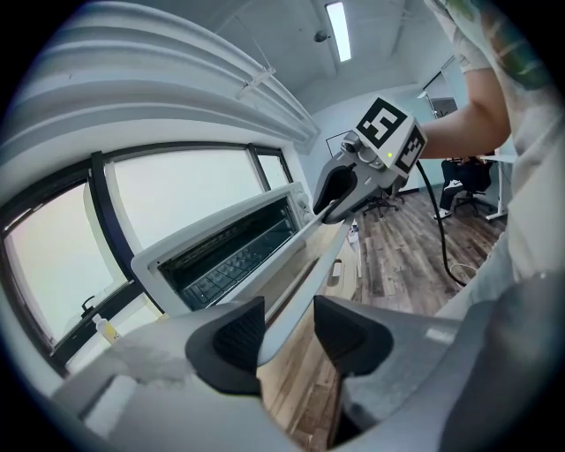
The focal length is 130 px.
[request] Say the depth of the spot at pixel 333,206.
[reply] 19.8 cm.
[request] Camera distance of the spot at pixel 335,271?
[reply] 37.2 cm.
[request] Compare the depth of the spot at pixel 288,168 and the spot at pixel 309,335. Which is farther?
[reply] The spot at pixel 288,168.
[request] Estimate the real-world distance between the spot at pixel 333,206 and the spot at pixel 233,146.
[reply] 171.5 cm.
